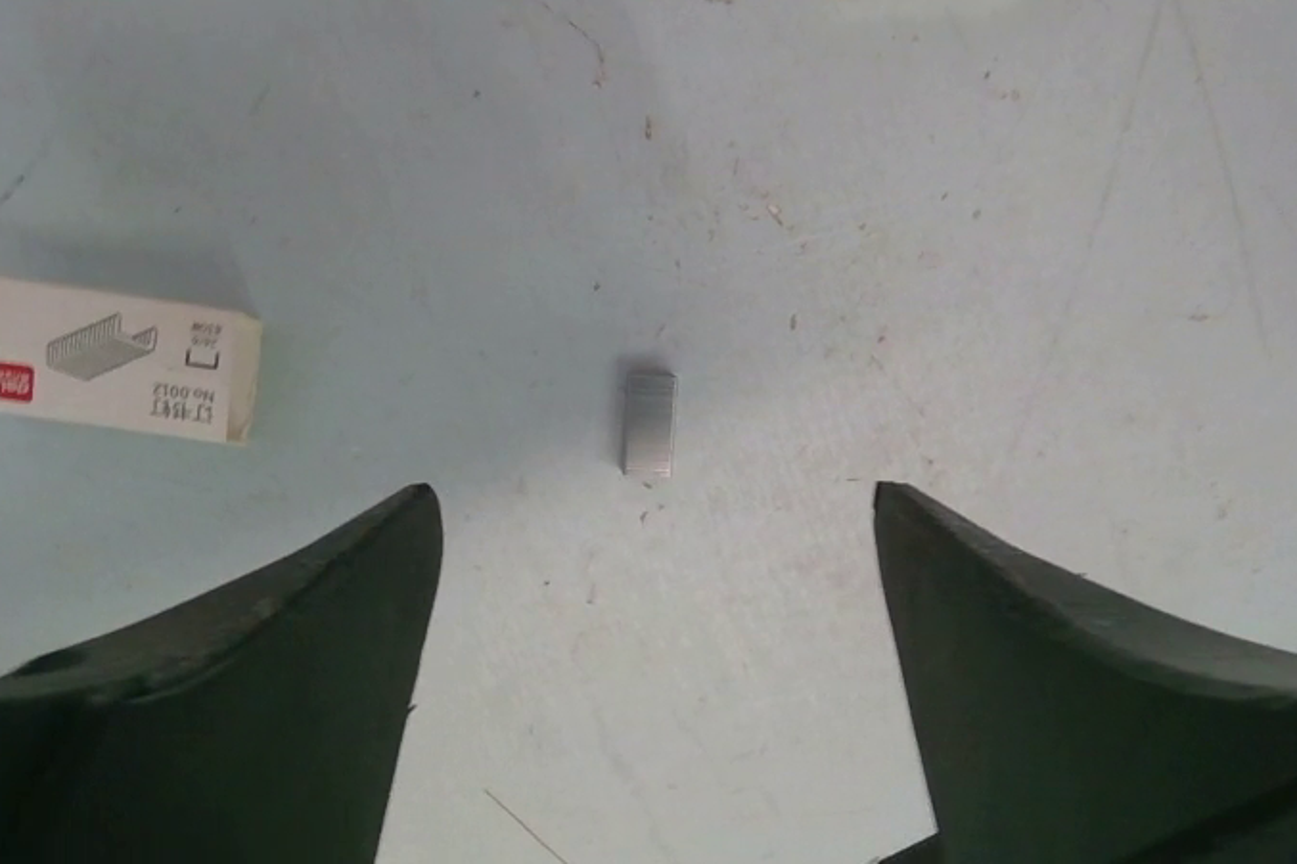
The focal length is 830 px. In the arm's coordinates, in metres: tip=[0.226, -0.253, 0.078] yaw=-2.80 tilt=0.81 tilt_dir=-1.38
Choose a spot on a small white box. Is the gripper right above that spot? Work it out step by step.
Small white box: pixel (94, 357)
Going straight down, the gripper lands at: (618, 454)
Offset right in the picture ≈ -0.119 m
Offset up in the picture ≈ 0.026 m
Picture right, in the arm's axes = (cos(yaw), sin(yaw)) = (cos(-2.80), sin(-2.80)) = (-0.942, -0.335)
Picture up, in the arm's axes = (-sin(yaw), cos(yaw)) = (0.335, -0.942)
Move = offset right · picture right + offset up · picture up = -0.119 · (-0.942, -0.335) + 0.026 · (0.335, -0.942) = (0.121, 0.015) m
Target = tip + move = (0.226, -0.253) + (0.121, 0.015) = (0.347, -0.238) m
Length of the move = √(0.121² + 0.015²) = 0.122 m
Lined up (within 0.02 m)? 0.122 ≥ 0.02, so no
